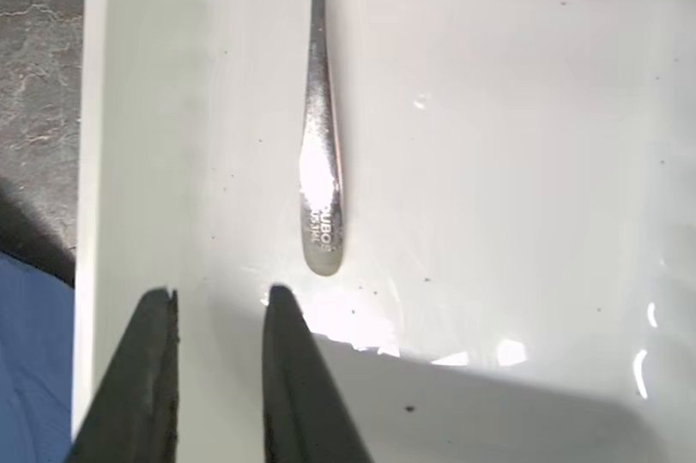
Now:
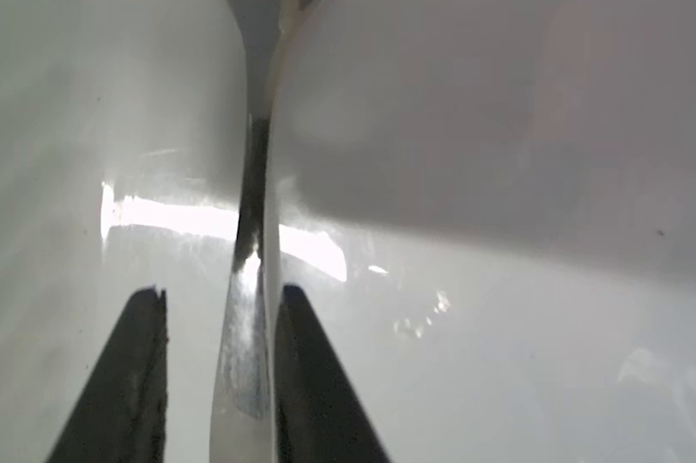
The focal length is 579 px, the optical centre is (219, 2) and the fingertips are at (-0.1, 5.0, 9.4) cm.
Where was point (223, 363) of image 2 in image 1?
[305, 124]
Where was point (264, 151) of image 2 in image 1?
out of view
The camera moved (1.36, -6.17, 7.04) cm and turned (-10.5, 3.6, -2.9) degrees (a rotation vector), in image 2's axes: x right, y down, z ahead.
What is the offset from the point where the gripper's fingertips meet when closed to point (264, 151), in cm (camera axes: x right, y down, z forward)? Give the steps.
In image 1: out of view, so can't triangulate
Depth by eye: about 11.1 cm
Right of the camera: about 0.9 cm
Down from the camera: about 2.7 cm
Offset = (right, down, depth) - fingertips = (0.9, 2.7, 11.1) - (-0.1, 5.0, 9.4) = (1.0, -2.3, 1.7) cm
Would closing now pinch that exact spot? no
